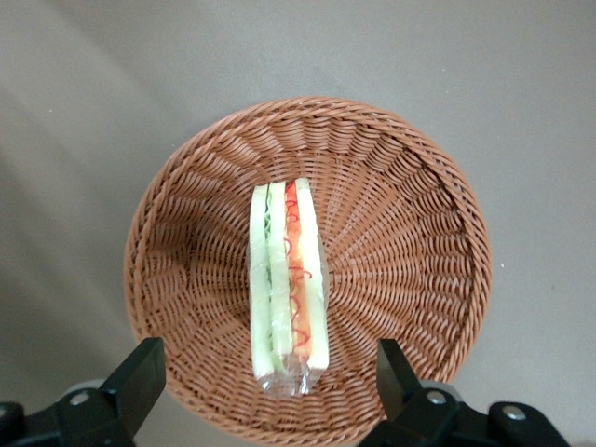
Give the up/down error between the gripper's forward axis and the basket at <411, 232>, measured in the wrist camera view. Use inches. The gripper's vertical error to the basket at <411, 232>, expressed in its own frame, is 0.8 inches up.
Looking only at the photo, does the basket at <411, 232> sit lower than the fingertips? No.
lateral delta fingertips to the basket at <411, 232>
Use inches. The left/right gap between the gripper fingers and the basket at <411, 232> measures 4.5 inches to the right.
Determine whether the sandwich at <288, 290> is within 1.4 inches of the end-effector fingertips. no
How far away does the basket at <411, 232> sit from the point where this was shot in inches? Looking through the camera, the basket at <411, 232> is about 12.9 inches away.
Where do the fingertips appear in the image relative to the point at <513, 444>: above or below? In the image, the fingertips are above the point at <513, 444>.
